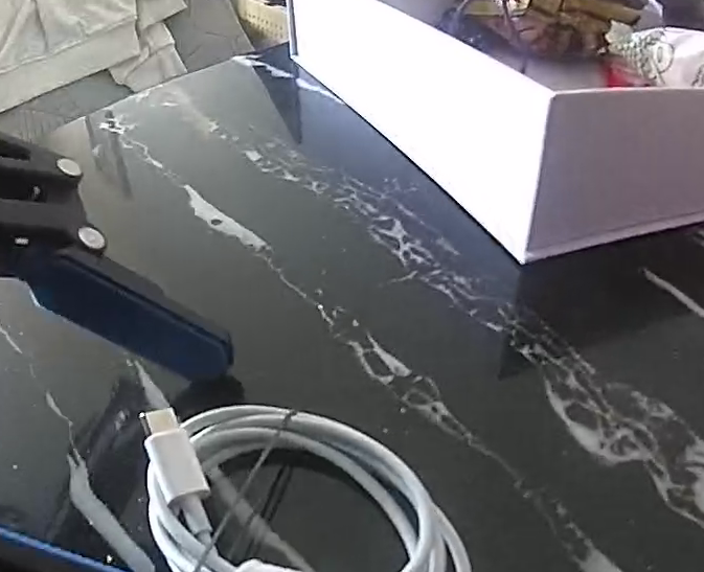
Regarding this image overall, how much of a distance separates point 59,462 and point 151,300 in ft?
0.167

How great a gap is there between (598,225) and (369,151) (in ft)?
0.339

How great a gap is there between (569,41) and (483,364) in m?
0.243

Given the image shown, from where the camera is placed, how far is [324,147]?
275 mm

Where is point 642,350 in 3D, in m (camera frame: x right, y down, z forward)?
(0.087, 0.016, 0.178)

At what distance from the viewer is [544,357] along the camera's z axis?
0.579 ft

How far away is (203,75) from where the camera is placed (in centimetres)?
36.0

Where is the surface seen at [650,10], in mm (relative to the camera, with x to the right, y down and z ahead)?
(189, -197, 372)

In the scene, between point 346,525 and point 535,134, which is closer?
point 346,525

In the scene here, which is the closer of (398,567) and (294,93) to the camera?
(398,567)

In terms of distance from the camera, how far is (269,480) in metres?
0.148

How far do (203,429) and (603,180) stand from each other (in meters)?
0.145

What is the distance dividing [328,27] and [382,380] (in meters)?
0.208

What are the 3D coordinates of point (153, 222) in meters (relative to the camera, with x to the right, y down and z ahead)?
(-0.075, -0.027, 0.238)

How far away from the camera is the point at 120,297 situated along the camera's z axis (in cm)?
14.8

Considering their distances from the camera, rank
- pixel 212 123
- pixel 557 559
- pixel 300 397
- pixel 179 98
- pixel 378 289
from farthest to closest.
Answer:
pixel 179 98 → pixel 212 123 → pixel 378 289 → pixel 300 397 → pixel 557 559

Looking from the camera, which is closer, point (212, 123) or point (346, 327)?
point (346, 327)

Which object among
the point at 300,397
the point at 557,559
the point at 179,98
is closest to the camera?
the point at 557,559

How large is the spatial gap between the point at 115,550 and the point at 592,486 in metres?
0.116

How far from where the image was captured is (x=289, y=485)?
0.479ft

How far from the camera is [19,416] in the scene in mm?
168

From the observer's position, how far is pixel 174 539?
0.125m

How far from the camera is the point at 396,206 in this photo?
237mm
